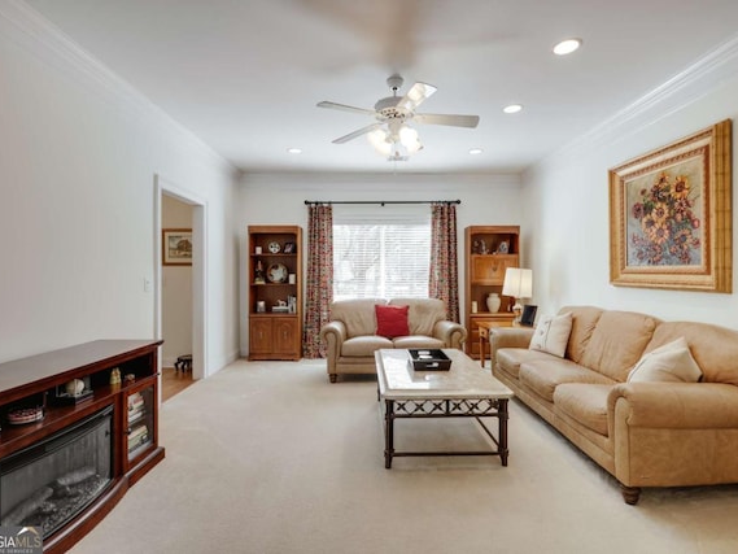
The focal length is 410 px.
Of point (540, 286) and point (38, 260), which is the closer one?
point (38, 260)

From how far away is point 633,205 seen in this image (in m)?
3.60

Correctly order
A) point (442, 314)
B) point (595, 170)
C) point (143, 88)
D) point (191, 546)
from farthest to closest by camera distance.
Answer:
point (442, 314) > point (595, 170) > point (143, 88) > point (191, 546)

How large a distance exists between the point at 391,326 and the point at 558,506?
3122 millimetres

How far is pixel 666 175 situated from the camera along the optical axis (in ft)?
10.5

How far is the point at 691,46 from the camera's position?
102 inches

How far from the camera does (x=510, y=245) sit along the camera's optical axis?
6.11 metres

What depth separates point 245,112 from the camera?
3767 millimetres

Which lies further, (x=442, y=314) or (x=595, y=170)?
(x=442, y=314)

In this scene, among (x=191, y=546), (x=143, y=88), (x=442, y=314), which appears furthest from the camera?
(x=442, y=314)

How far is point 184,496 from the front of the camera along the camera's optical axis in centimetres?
235

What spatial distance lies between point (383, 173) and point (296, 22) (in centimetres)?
375

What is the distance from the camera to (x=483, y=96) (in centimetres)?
341

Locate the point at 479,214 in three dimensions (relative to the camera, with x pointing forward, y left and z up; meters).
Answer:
(6.22, -1.69, 0.95)

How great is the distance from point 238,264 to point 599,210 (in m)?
4.80

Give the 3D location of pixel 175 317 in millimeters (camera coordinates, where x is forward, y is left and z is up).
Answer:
(5739, 2692, -561)

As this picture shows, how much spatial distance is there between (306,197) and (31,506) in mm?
4916

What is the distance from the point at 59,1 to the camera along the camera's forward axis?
2218 millimetres

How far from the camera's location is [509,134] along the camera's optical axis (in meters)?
4.37

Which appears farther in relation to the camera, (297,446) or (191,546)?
(297,446)

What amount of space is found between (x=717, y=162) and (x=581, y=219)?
1.80m

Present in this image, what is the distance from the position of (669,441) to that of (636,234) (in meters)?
2.01

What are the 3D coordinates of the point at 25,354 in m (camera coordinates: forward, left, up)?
(2.34, 1.95, -0.44)
